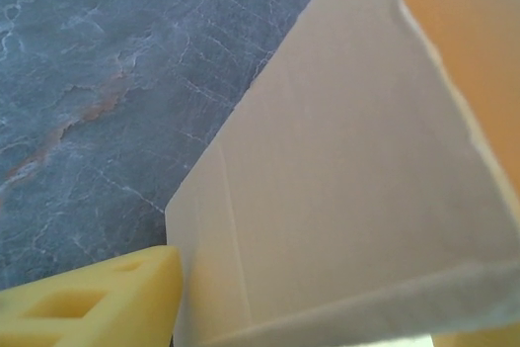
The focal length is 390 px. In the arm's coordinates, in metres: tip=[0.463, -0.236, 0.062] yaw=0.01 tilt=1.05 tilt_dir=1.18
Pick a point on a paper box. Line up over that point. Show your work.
Paper box: at (433, 102)
Going straight down, the gripper lands at: (225, 279)
Error right in the image ≈ -0.020 m (measured parallel to the ground, though from here the point appears right of the landing spot)
Error up in the image ≈ 0.010 m
Image right, in the arm's axes = (cos(yaw), sin(yaw)) = (cos(0.01), sin(0.01)) = (1.000, 0.010)
Image up, in the arm's axes = (-sin(yaw), cos(yaw)) = (-0.010, 1.000)
Move = error right × image right + error up × image up = -0.020 × (1.000, 0.010) + 0.010 × (-0.010, 1.000) = (-0.020, 0.010) m
New position = tip + move = (0.463, -0.236) + (-0.020, 0.010) = (0.443, -0.226) m
Distance to move = √((-0.020)² + 0.010²) = 0.022 m
Lined up to begin with (within 0.02 m)? 0.022 ≥ 0.02, so no
